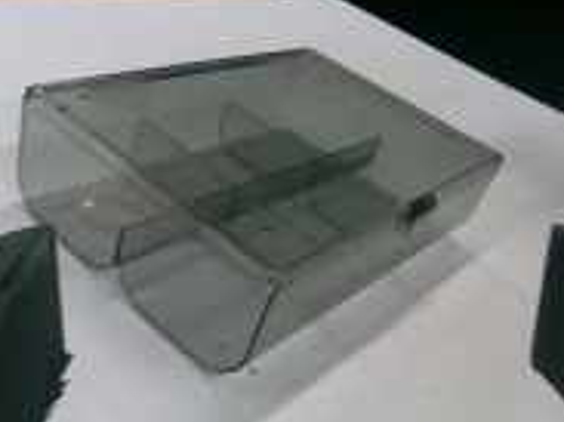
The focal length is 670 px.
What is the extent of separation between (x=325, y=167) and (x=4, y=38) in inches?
8.21

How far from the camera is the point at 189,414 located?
0.201m

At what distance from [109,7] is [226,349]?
0.350m

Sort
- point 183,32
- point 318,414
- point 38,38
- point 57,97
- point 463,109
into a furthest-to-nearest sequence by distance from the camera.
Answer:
point 463,109, point 183,32, point 38,38, point 57,97, point 318,414

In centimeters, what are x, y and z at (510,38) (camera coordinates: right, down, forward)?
(34.9, -26.5, 108.2)

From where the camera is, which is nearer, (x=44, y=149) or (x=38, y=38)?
(x=44, y=149)

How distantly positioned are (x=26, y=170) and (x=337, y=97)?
0.589ft

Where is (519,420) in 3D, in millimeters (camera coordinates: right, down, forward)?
(87, 78, 249)

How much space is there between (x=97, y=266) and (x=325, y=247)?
8.7cm

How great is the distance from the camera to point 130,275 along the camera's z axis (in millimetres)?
230

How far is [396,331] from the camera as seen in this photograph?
27.1 centimetres

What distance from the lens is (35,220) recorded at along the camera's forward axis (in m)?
0.256

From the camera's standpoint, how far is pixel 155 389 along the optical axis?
8.07 inches

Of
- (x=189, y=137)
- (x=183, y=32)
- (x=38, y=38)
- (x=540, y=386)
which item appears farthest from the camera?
(x=183, y=32)

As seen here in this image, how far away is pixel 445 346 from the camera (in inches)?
10.73

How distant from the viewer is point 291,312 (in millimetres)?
214

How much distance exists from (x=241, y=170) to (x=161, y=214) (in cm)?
13.0

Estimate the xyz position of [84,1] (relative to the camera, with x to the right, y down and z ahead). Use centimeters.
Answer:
(-14.1, -14.8, 47.6)

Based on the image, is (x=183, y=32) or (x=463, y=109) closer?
(x=183, y=32)

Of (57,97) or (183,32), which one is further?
(183,32)

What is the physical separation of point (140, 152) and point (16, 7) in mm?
202

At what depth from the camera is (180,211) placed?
0.670 ft

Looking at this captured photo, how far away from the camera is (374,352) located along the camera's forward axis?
0.835 ft
